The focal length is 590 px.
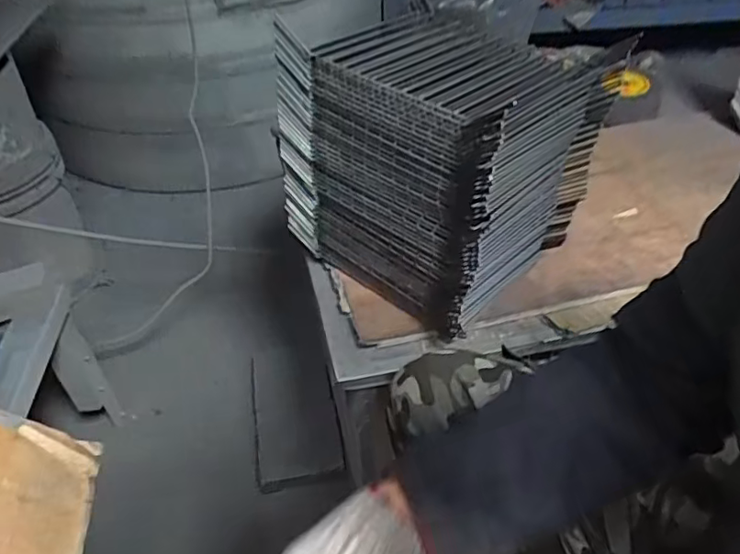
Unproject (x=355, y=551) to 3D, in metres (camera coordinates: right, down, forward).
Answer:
(-0.009, 0.174, 0.377)

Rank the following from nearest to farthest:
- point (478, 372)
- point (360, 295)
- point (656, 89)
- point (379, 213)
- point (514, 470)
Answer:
1. point (514, 470)
2. point (478, 372)
3. point (379, 213)
4. point (360, 295)
5. point (656, 89)

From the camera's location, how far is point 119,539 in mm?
1040

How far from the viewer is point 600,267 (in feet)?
2.592

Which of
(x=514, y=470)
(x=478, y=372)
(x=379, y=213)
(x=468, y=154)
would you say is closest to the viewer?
(x=514, y=470)

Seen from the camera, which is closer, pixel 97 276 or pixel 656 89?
pixel 656 89

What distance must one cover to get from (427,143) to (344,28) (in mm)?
1610

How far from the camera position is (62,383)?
3.430 ft

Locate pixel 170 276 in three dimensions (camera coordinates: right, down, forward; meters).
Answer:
(-0.504, -0.001, 1.497)

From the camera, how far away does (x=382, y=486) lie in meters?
0.403

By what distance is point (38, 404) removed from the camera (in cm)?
103.5

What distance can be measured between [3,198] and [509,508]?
1172 millimetres

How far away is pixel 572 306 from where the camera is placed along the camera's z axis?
74.4 centimetres

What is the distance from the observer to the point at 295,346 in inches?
46.38

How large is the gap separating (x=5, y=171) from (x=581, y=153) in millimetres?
1071

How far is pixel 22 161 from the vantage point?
1.170 meters

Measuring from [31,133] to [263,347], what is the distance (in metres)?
0.627

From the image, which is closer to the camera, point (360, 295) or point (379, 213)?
point (379, 213)

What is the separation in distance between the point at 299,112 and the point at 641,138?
0.662 meters

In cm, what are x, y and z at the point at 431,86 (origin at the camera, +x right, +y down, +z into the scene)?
(6.0, -18.5, 57.4)

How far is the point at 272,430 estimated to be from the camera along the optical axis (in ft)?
3.686

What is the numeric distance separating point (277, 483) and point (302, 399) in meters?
0.162

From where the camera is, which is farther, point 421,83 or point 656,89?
point 656,89
